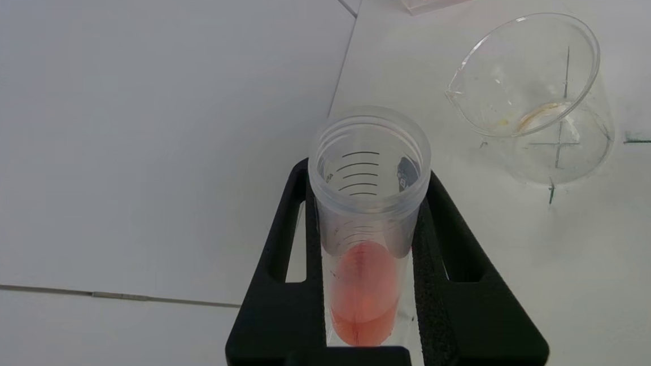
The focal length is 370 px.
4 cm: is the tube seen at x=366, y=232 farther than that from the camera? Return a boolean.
True
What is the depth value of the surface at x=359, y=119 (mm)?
120 mm
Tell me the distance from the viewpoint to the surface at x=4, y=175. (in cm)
26.0 cm
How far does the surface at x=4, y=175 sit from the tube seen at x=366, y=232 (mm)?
287 mm
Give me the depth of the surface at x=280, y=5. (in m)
0.411 m
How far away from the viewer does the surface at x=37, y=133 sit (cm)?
27.1 cm
